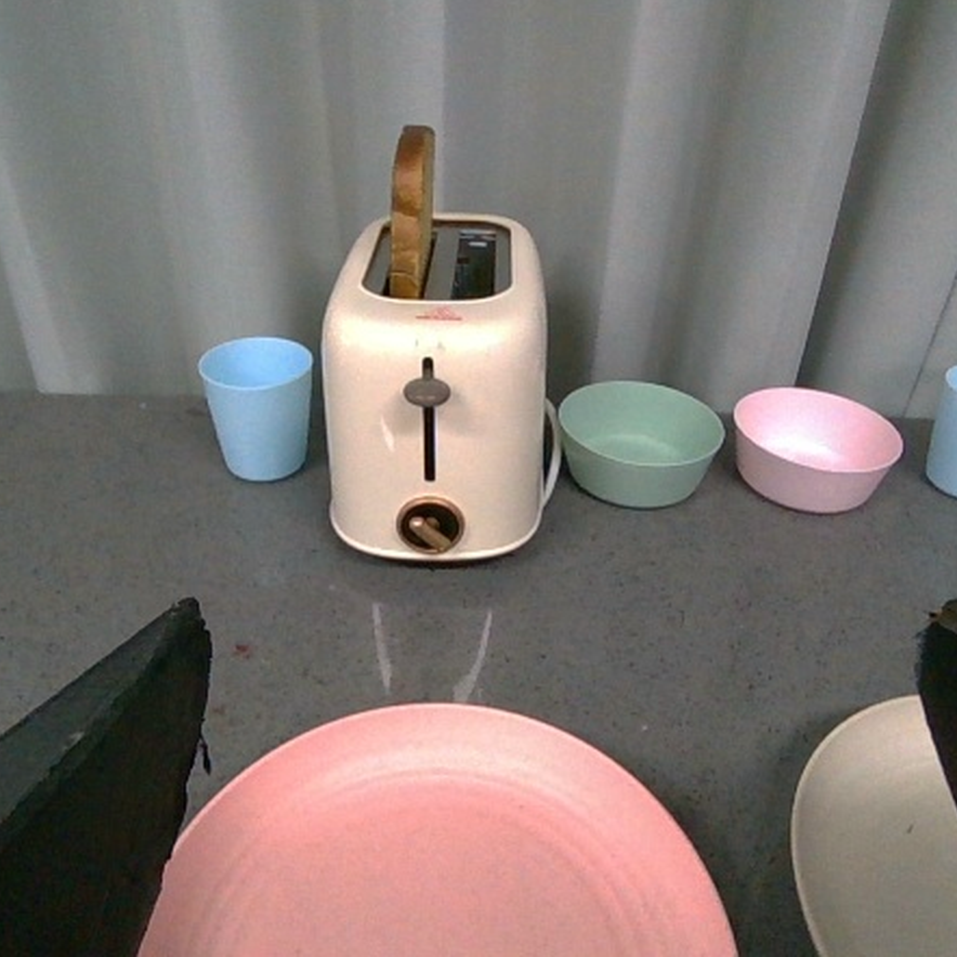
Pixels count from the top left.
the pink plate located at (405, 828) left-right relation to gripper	left
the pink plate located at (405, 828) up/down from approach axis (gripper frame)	27.5 cm down
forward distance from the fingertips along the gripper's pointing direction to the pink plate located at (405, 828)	17.6 cm
